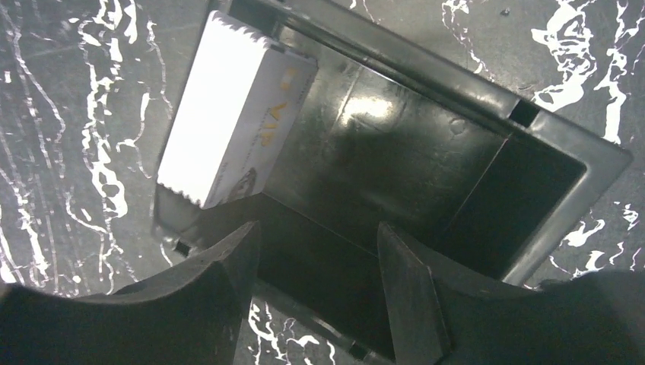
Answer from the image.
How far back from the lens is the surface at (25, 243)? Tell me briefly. Close to 0.283 meters.
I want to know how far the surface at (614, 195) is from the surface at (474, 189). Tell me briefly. Just about 0.071 meters.
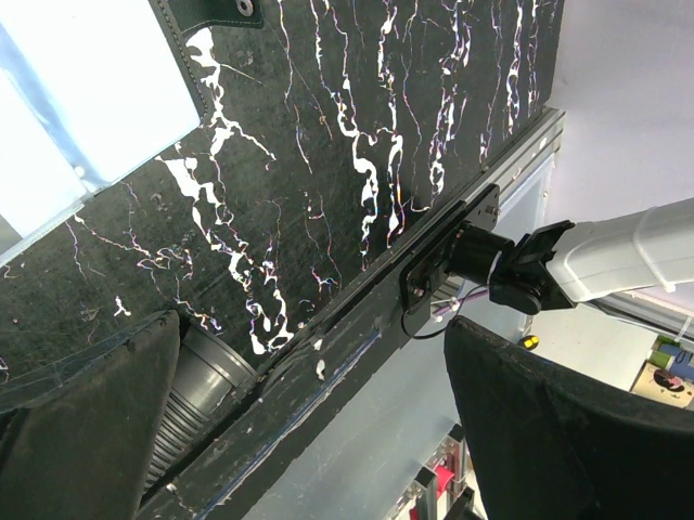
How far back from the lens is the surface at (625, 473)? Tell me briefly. Close to 0.064 meters.
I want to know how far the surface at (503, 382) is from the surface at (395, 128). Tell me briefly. Just about 0.331 meters.
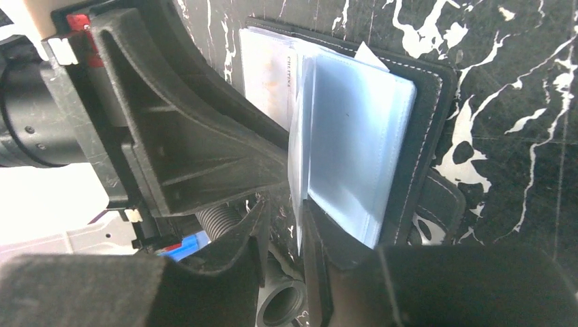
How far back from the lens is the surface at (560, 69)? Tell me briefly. Close to 0.079 meters.
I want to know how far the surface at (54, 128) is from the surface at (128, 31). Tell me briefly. Just about 0.064 meters.
